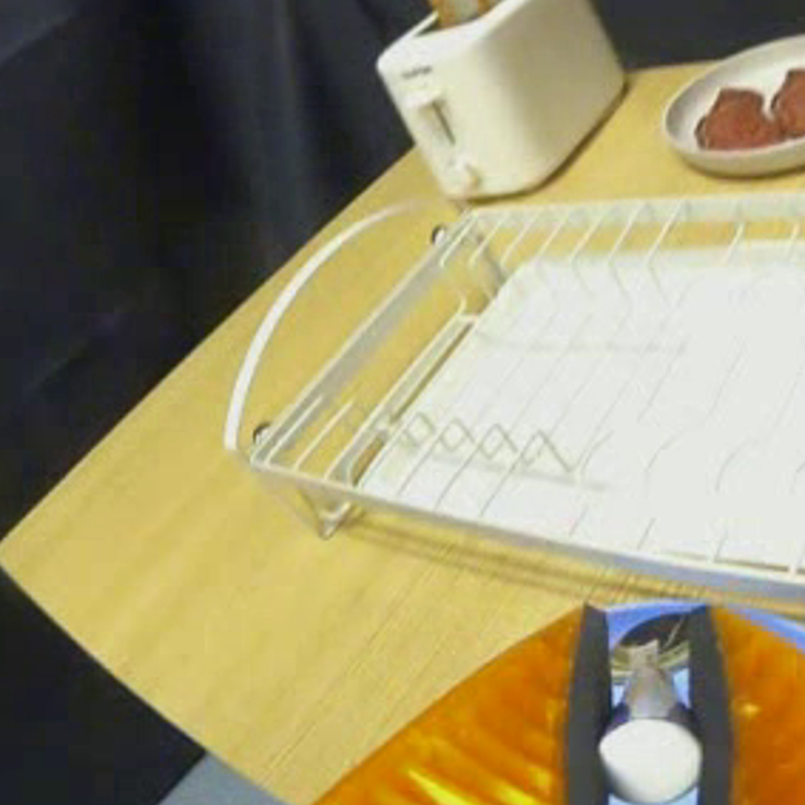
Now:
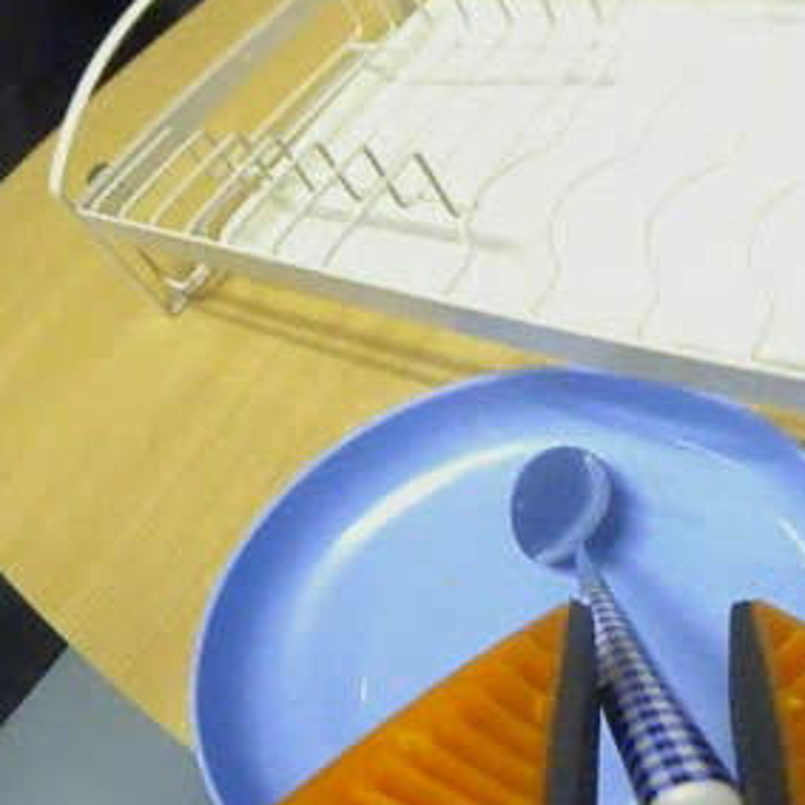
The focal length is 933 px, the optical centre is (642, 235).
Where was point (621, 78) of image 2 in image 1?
[687, 337]
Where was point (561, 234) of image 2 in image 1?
[650, 472]
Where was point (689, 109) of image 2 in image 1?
[744, 364]
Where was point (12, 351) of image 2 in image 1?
[170, 559]
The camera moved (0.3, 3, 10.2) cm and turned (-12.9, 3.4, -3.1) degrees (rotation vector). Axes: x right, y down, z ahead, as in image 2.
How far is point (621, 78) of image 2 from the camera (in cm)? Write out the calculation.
In image 1: (687, 337)
Lens distortion: too large to triangulate
Depth by eye ≈ 40.7 cm
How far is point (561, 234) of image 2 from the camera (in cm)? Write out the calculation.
In image 1: (650, 472)
Lens distortion: too large to triangulate
Depth by eye ≈ 34.4 cm
